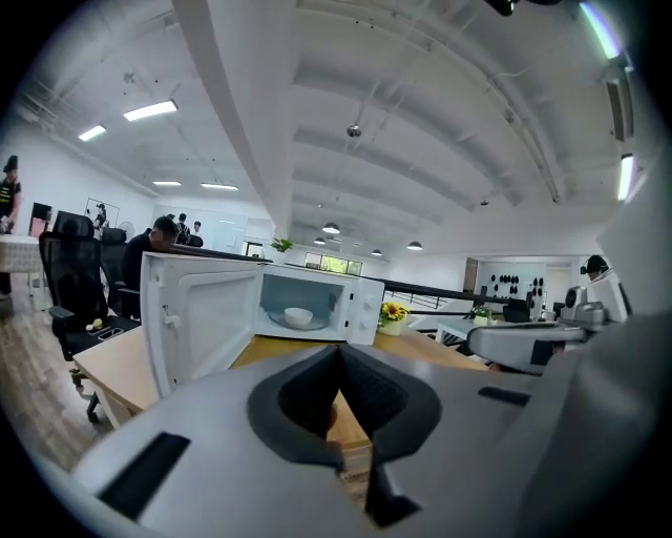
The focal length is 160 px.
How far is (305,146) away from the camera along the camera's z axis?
2.957 m

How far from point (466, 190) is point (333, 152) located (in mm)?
3556

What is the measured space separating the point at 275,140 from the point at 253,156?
0.778m

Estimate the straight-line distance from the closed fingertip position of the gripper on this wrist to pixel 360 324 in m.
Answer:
0.455

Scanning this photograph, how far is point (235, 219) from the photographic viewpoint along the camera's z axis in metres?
4.354

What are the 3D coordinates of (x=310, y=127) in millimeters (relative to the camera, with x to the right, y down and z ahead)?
(-517, -2780, 2487)

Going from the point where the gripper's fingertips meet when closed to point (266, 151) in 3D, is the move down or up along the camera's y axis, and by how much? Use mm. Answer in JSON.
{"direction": "up", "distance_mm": 1687}

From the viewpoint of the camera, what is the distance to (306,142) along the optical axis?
9.017 feet

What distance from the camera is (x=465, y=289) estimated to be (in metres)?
4.623

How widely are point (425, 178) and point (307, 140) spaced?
2.949m

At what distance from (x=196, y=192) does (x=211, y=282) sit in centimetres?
597.8

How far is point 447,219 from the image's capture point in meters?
4.753

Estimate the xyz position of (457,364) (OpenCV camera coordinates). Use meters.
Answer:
(0.446, 0.352, 0.451)

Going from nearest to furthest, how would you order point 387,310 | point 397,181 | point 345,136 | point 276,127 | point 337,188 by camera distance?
point 387,310 → point 276,127 → point 345,136 → point 397,181 → point 337,188

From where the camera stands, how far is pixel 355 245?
647.0cm

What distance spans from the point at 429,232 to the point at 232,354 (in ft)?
21.117

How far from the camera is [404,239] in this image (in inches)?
241.08

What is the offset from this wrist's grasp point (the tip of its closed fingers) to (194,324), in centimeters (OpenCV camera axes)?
(-22.2, 3.0, 7.5)

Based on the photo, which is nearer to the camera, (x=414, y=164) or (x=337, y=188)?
(x=414, y=164)

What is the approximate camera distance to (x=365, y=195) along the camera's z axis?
14.420 ft

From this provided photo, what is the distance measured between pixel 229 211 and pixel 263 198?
8.090 ft

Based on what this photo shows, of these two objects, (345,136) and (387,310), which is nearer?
(387,310)

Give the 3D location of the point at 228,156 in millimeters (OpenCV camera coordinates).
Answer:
(-2534, -2652, 2822)

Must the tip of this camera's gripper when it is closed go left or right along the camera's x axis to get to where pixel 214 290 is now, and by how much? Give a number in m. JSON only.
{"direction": "left", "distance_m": 0.223}

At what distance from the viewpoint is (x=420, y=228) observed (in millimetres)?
5707

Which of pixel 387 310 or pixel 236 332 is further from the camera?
pixel 387 310

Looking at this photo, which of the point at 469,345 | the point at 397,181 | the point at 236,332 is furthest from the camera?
the point at 397,181
